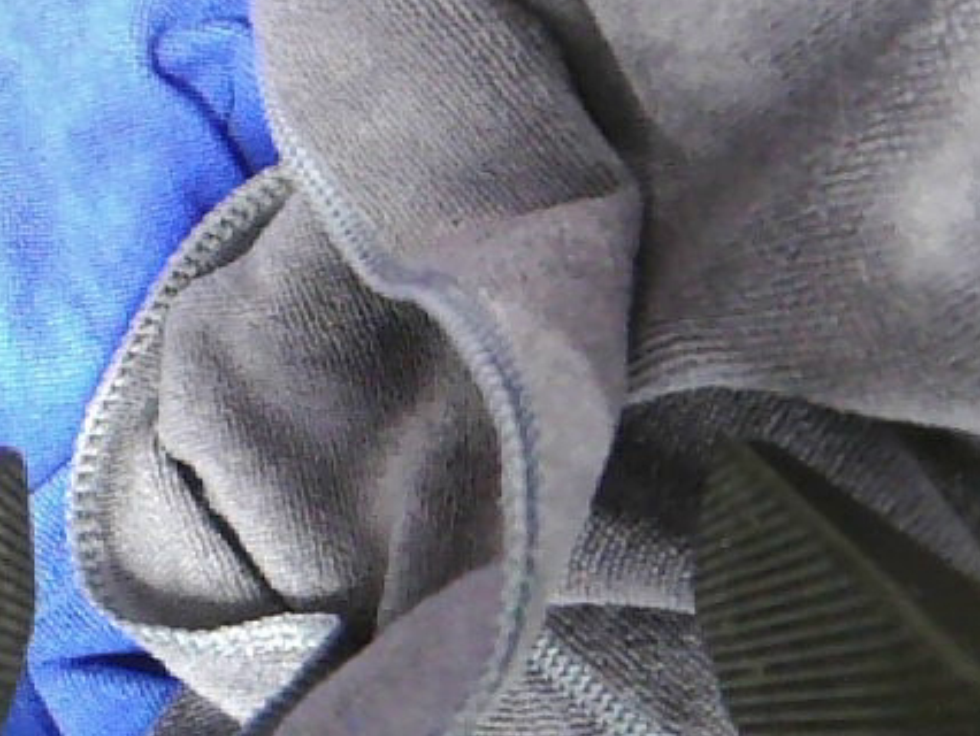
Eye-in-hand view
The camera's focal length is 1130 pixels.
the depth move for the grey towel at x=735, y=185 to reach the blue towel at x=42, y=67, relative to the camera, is farther
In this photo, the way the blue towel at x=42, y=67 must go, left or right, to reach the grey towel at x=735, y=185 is right.
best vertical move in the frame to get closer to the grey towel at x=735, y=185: up
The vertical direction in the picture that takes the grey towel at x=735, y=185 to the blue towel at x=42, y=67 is up.
